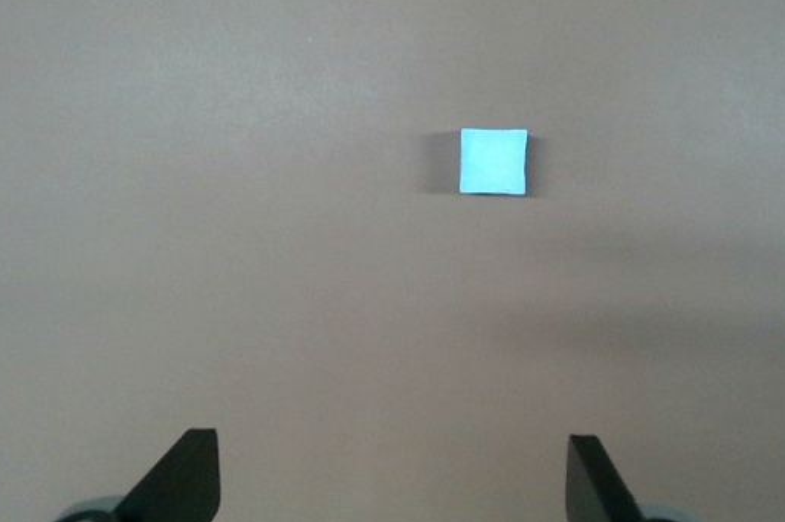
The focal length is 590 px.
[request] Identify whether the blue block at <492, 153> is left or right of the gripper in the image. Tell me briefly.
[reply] The blue block at <492, 153>? right.
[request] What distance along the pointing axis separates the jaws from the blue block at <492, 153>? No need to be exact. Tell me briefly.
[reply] 403 mm along the approach axis.
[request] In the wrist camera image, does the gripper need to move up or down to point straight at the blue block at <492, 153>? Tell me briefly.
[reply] It's up.
